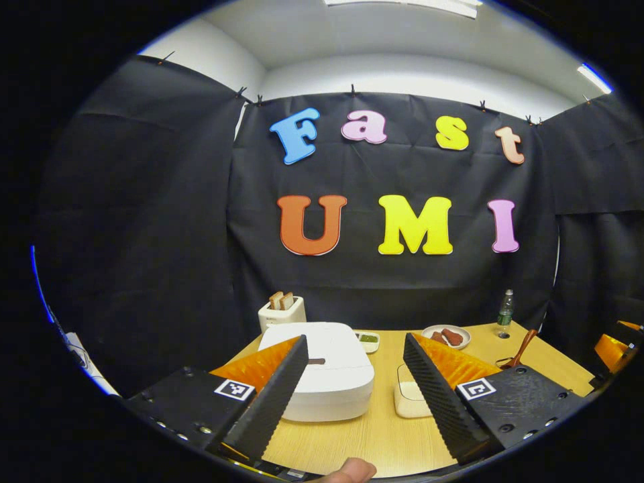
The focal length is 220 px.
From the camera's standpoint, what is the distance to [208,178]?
2.698 ft

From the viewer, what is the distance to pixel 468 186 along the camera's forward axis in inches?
29.87

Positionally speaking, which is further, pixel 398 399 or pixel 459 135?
pixel 459 135

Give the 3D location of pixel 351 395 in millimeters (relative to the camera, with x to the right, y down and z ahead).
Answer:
(33, 293, 269)

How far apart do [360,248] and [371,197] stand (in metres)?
0.25

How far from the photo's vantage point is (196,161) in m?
0.75

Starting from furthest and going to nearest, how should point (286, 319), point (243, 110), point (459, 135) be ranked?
point (243, 110), point (459, 135), point (286, 319)

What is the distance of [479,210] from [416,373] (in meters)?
0.95

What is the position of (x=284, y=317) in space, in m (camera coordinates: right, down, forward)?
(-0.125, 0.263, 0.617)

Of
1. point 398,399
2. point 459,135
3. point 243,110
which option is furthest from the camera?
point 243,110

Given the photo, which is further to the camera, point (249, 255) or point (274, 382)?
point (249, 255)

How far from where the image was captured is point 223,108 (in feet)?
2.57

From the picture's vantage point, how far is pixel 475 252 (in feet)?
2.48

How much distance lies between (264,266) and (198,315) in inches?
15.88

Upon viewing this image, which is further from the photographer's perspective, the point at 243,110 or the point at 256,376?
the point at 243,110

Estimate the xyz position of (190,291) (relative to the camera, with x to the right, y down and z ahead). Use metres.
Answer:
(-0.557, 0.225, 0.747)

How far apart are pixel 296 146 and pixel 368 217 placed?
53.1cm

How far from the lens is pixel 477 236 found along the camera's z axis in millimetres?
754

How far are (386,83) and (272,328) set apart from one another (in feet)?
4.55

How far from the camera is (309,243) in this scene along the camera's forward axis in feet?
3.04

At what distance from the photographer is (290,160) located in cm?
95.6

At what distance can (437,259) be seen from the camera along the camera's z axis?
2.671ft

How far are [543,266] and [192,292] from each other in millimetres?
1628
